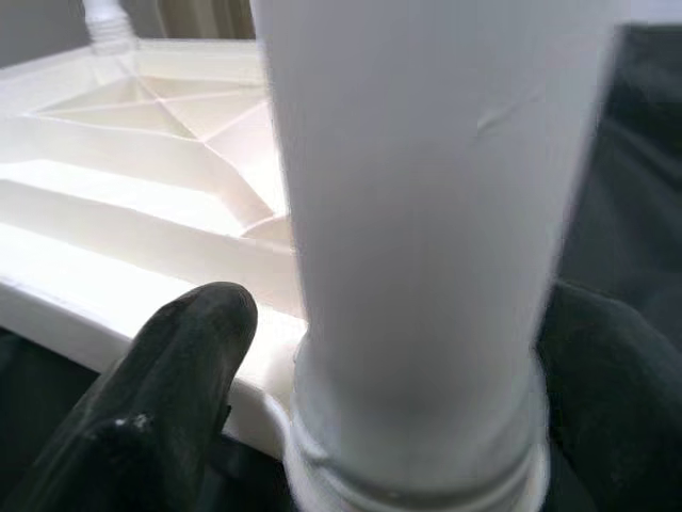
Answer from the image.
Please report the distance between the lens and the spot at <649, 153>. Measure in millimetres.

~238 millimeters.

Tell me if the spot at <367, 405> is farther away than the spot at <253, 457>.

No.

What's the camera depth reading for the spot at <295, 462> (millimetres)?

~72 millimeters.

